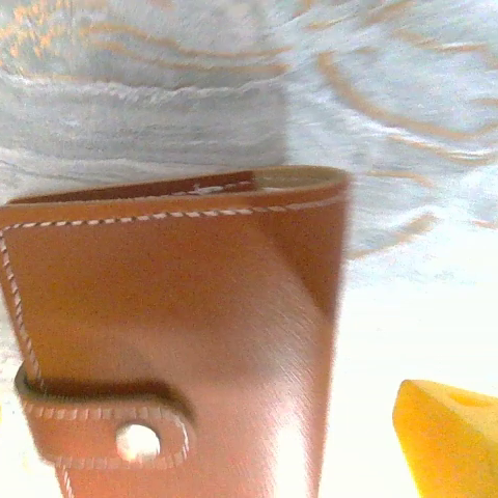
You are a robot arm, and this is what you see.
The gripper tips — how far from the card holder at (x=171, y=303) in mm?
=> 27
